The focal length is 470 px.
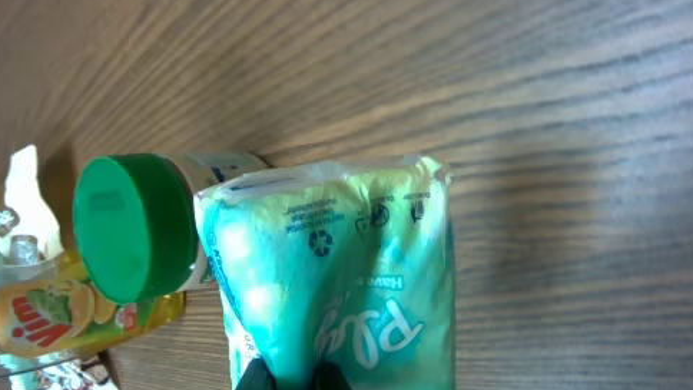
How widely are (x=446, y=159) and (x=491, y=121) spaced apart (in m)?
0.02

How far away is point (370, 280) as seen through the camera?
9.9 cm

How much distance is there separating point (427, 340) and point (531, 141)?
10.0 cm

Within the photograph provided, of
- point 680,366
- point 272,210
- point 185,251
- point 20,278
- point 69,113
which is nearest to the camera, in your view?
point 272,210

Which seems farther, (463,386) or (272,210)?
(463,386)

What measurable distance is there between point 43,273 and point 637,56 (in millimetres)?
289

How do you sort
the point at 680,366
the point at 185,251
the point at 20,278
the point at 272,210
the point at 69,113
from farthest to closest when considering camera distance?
the point at 69,113, the point at 20,278, the point at 185,251, the point at 680,366, the point at 272,210

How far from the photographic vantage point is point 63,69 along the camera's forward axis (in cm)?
38.0

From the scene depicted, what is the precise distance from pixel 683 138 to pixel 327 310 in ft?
0.42

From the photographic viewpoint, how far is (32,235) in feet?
1.20

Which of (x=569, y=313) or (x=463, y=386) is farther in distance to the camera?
(x=463, y=386)

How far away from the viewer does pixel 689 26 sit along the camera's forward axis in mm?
146

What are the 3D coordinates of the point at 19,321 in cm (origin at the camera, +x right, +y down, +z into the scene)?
(-16.9, 6.5, 22.3)

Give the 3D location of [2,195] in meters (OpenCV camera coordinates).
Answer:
(-0.297, 0.000, 0.375)

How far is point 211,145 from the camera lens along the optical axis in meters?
0.28

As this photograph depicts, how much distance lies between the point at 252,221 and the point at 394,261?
0.109 ft

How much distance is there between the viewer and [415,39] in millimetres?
195

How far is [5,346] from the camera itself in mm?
216

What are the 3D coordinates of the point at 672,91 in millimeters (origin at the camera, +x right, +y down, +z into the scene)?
(98, -31, 149)

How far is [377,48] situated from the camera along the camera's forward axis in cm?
20.6

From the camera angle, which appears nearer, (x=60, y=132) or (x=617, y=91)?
(x=617, y=91)

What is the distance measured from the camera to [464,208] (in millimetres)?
189
